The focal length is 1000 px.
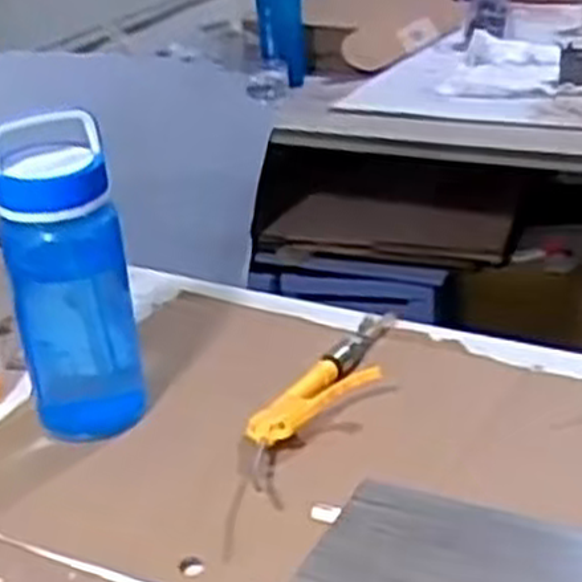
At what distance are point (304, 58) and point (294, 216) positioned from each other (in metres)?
0.305

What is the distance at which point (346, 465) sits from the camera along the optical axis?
872mm

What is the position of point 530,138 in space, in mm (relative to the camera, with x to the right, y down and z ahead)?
(361, -229, 1533)

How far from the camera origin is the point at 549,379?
94.2 cm

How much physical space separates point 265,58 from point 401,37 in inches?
12.89

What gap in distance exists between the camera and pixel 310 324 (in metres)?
1.081

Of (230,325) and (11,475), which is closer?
(11,475)

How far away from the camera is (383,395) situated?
924 millimetres

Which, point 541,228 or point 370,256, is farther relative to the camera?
point 541,228

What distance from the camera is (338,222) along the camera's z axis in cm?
191.2

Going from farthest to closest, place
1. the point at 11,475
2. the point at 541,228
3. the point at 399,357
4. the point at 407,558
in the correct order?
the point at 541,228 → the point at 399,357 → the point at 11,475 → the point at 407,558

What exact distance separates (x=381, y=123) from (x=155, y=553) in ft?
3.671

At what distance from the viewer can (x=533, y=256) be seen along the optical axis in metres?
1.786

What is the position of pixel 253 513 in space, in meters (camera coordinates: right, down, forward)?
(-0.029, 0.173, 0.762)

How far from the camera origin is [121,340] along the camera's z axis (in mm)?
943

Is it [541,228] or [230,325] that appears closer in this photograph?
[230,325]

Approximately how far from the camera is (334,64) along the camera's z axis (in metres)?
1.982

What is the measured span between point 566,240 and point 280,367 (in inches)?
37.65

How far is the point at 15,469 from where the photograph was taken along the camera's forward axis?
85.9 cm

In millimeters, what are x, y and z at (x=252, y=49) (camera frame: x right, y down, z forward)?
(-79, -491, 2066)

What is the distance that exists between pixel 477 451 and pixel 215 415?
253mm

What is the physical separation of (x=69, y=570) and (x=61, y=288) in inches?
10.03

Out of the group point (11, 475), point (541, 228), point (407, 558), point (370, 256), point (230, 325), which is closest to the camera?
point (407, 558)
